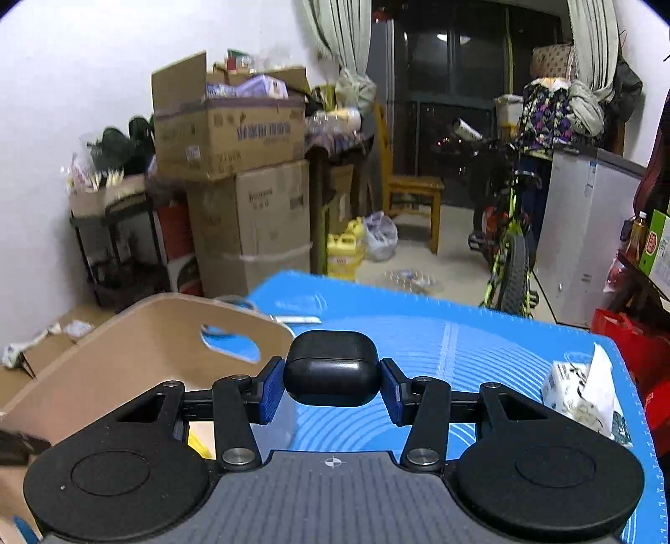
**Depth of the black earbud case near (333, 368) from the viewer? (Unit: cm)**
12.8 centimeters

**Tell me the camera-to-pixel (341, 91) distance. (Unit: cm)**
150.0 centimeters

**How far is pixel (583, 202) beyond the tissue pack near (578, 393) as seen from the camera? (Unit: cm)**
73.1 centimeters

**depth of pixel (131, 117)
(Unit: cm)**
95.2 centimeters

